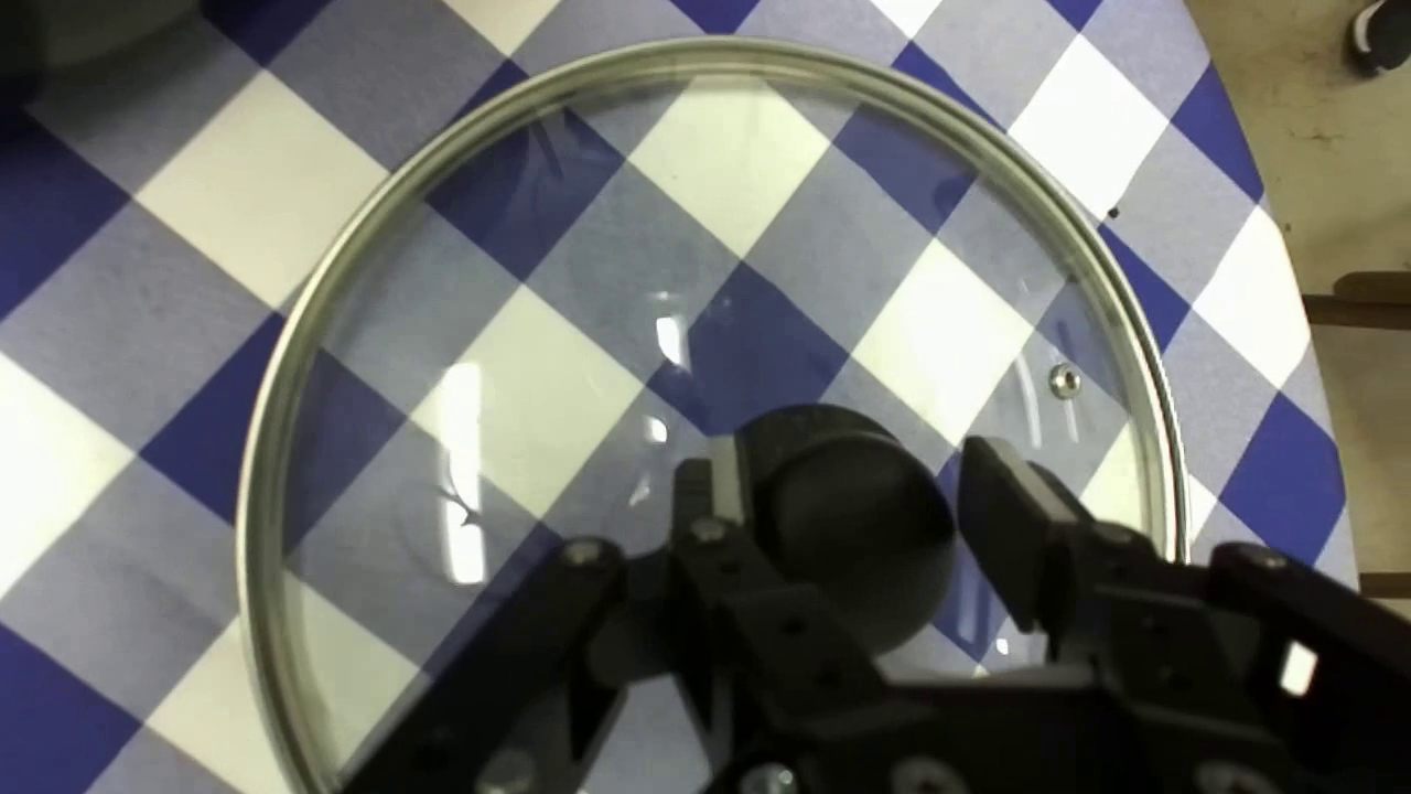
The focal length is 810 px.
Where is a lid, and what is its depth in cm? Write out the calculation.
Pixel: (718, 233)
Endpoints: (242, 484), (1103, 248)
Size in pixels = √((1103 − 242)² + (484 − 248)²) = 893 px
True size ≈ 23.0 cm
Distance = focal length × true size ÷ size in pixels = 810 × 23.0 ÷ 893 = 20.9 cm
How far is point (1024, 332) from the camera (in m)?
0.23
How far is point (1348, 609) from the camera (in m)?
0.11
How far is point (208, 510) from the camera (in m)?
0.19
